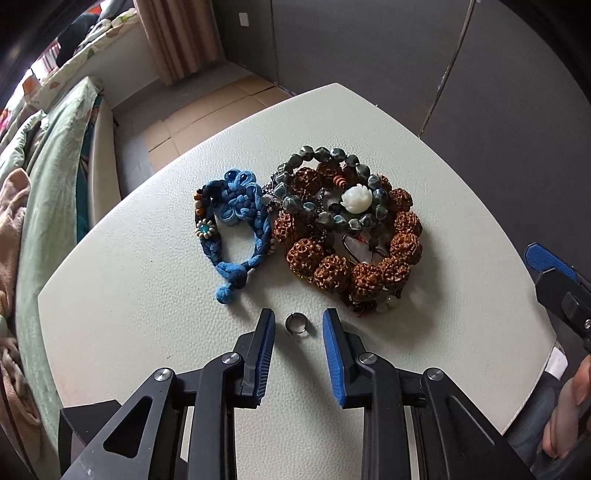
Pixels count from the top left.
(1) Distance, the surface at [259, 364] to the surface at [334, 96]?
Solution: The distance is about 9.3 inches.
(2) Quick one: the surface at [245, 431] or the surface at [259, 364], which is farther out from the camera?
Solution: That would be the surface at [245, 431].
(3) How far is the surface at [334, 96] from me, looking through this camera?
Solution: Roughly 7.3 inches from the viewpoint.
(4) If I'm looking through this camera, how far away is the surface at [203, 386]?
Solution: The depth is 2.4 inches.
